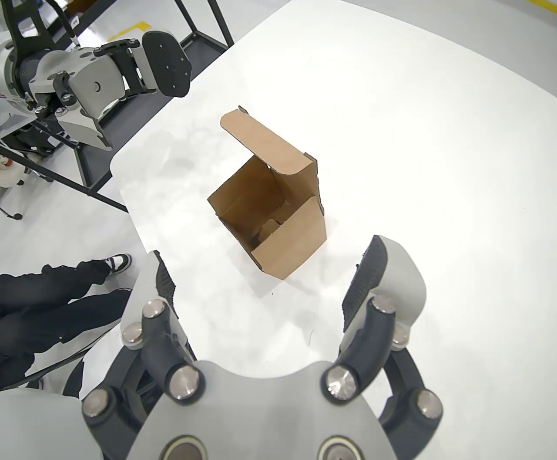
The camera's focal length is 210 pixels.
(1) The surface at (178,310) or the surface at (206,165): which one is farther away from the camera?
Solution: The surface at (206,165)
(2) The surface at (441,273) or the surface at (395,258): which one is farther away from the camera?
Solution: The surface at (441,273)
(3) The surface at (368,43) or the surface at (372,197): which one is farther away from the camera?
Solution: The surface at (368,43)
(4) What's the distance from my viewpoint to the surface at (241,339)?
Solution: 10.7 in
